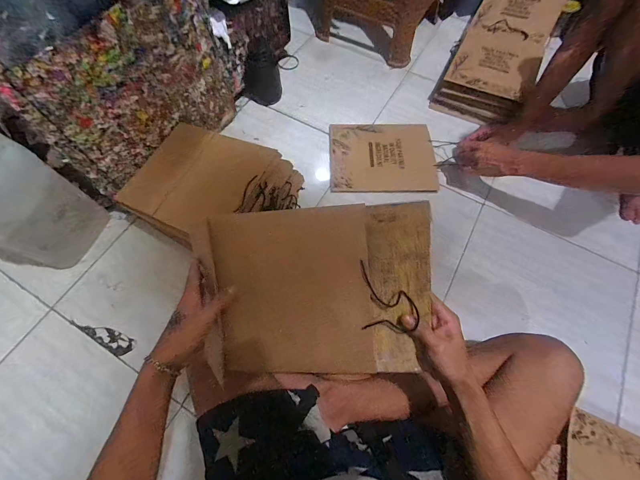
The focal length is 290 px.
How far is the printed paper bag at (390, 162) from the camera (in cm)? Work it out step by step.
Edges: (329, 159), (435, 157)
True span ≈ 31.3 cm
Span in the image = sqrt((435 - 329)^2 + (159 - 157)^2) = 106 px
Depth = focal length * true span / span in the image = 290 * 31.3 / 106 = 85.6 cm
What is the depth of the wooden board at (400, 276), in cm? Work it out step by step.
Edges: (396, 202), (396, 372)
True span ≈ 23.3 cm
Span in the image = 372 - 202 = 170 px
Depth = focal length * true span / span in the image = 290 * 23.3 / 170 = 39.7 cm
